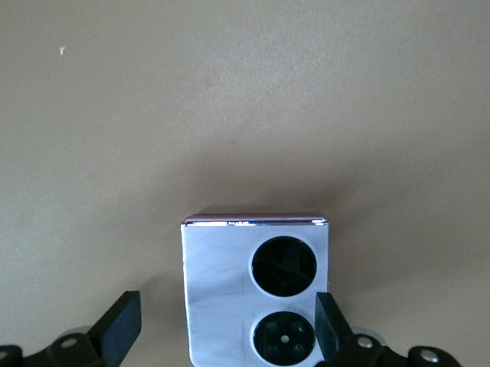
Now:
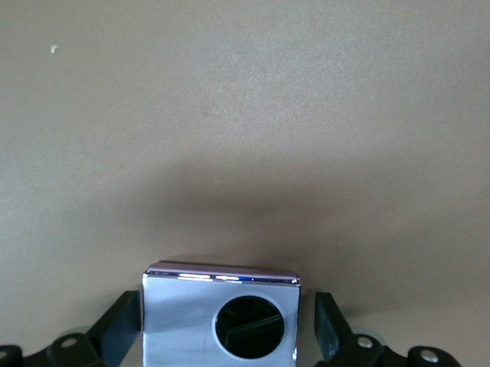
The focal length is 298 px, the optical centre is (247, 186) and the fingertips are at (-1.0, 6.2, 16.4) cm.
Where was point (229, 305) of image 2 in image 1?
[263, 247]
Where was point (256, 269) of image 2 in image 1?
[286, 214]
